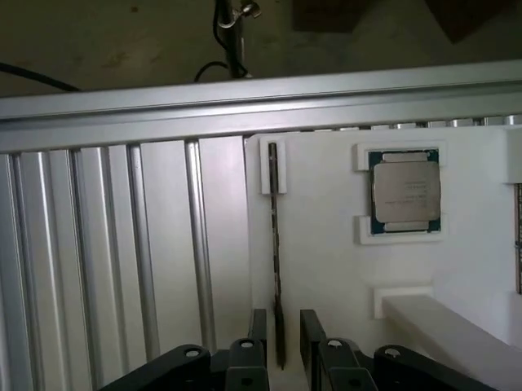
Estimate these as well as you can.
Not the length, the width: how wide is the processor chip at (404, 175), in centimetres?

Maybe 4.4 cm.

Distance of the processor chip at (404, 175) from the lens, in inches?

About 7.9 in.

